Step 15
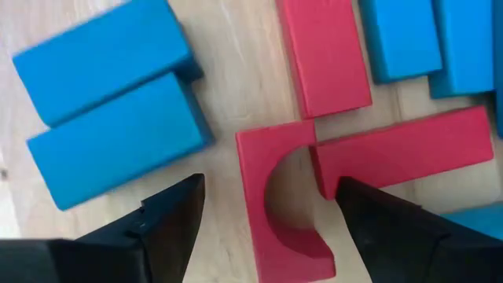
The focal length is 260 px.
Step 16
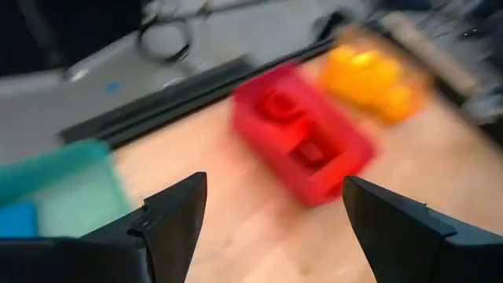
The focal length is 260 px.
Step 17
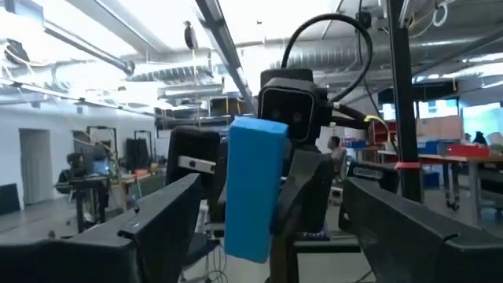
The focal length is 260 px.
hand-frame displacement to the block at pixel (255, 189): 0.9 centimeters to the left, 0.5 centimeters down, 0.8 centimeters forward
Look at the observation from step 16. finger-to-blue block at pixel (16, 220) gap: 26.9 centimeters
